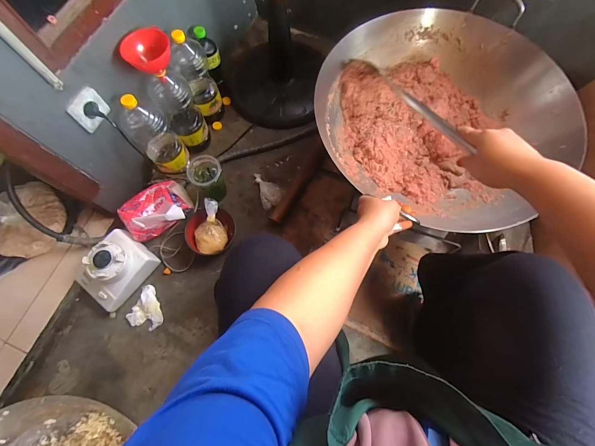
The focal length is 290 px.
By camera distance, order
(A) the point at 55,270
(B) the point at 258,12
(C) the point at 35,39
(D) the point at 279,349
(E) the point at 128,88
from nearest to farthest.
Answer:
(D) the point at 279,349, (C) the point at 35,39, (E) the point at 128,88, (A) the point at 55,270, (B) the point at 258,12

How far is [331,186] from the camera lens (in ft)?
3.00

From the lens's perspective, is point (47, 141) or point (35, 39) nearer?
point (35, 39)

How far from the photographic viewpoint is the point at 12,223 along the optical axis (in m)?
0.79

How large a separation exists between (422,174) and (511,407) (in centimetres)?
51.5

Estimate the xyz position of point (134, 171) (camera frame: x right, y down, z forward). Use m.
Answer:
(-0.492, -0.156, 0.871)

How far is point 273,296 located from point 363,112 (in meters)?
0.60

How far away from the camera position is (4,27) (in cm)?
47.0

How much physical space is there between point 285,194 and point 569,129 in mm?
711

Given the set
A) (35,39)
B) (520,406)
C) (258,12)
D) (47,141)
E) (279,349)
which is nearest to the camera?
(279,349)

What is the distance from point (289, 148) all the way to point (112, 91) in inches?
19.98

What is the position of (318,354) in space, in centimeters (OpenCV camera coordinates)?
(2.2, 13.8, 30.4)

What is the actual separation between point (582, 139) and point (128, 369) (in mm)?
1232

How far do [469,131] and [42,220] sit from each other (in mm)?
1029

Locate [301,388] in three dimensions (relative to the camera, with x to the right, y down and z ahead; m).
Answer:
(0.003, 0.145, 0.254)

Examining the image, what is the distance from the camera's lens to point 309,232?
889 millimetres

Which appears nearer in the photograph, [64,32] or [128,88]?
[64,32]

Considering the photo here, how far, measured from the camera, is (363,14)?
1.03 meters

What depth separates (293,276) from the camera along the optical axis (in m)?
0.33

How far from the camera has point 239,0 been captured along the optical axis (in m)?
1.05

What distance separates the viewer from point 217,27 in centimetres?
97.8

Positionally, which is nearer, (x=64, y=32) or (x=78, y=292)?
(x=64, y=32)

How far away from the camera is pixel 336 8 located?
1036 mm
